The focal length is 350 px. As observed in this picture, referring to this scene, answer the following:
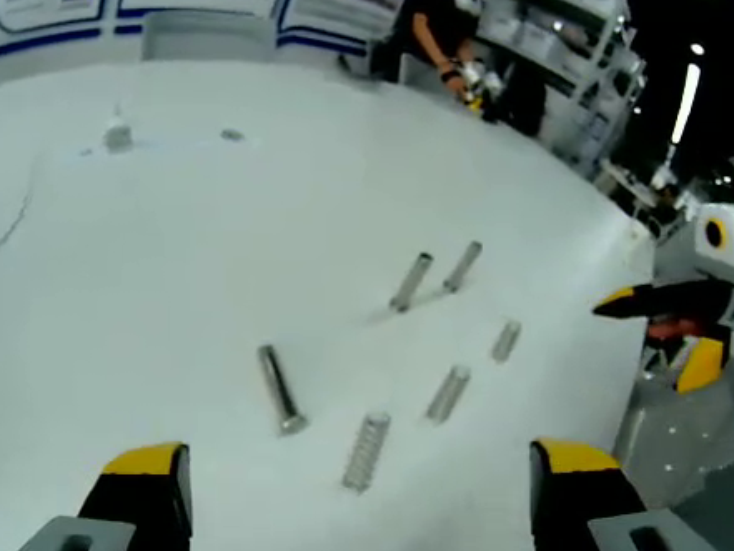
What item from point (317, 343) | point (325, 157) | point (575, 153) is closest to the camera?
point (317, 343)

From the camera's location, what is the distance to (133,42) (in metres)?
1.283

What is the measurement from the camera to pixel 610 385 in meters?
0.328

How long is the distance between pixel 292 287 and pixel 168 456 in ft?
0.659

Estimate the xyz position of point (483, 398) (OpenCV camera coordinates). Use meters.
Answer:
(0.093, 0.097, 0.258)

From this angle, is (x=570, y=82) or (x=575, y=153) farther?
(x=575, y=153)

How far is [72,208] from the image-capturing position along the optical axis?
9.63 inches

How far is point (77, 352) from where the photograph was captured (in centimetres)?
16.5

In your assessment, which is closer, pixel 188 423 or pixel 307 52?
pixel 188 423

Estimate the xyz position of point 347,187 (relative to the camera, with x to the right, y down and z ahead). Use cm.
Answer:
(-2.5, -11.1, 43.5)

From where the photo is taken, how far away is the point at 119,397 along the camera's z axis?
6.31 inches

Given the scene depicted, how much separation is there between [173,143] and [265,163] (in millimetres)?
129

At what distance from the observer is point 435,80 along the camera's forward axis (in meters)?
1.413

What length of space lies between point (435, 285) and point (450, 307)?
0.092ft

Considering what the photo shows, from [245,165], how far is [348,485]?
14.21 inches

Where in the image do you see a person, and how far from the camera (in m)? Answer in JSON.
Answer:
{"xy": [451, 17], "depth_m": 1.172}

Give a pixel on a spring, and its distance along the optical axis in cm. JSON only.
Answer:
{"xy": [365, 448], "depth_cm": 19.7}

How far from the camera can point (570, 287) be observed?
0.465m

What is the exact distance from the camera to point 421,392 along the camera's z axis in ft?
0.800
